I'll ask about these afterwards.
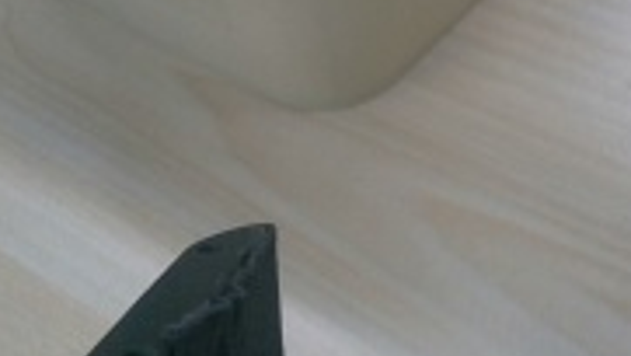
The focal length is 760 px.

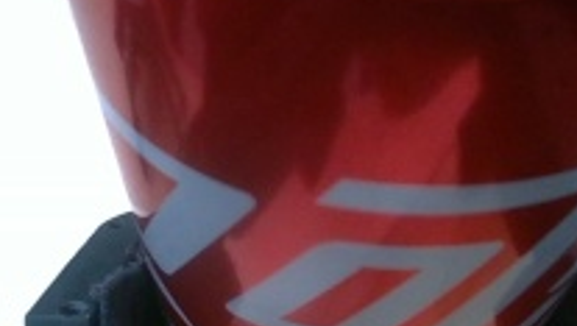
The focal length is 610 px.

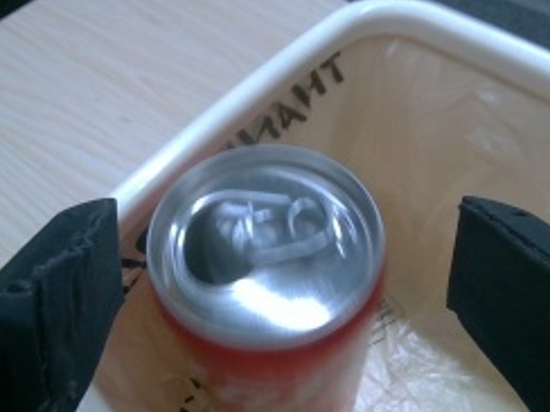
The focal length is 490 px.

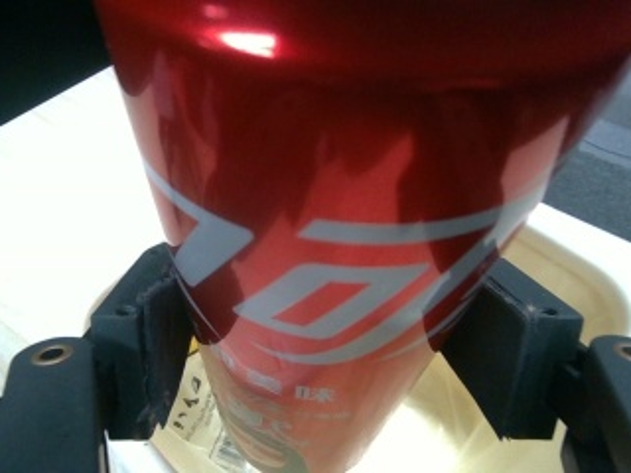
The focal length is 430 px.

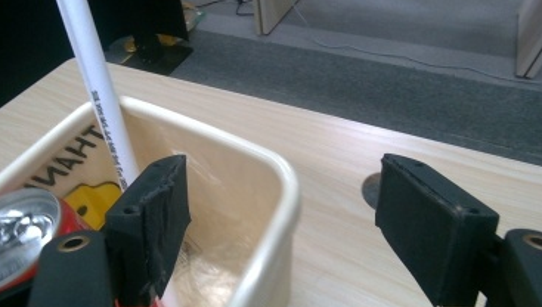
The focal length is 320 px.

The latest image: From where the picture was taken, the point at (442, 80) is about 1.42 m away.
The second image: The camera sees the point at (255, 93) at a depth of 0.04 m.
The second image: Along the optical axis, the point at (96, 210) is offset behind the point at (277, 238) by 0.24 m.
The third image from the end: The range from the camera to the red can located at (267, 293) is 0.11 m.
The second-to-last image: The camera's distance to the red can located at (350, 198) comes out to 0.04 m.
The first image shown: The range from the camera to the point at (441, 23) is 0.22 m.
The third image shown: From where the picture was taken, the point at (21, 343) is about 0.06 m away.
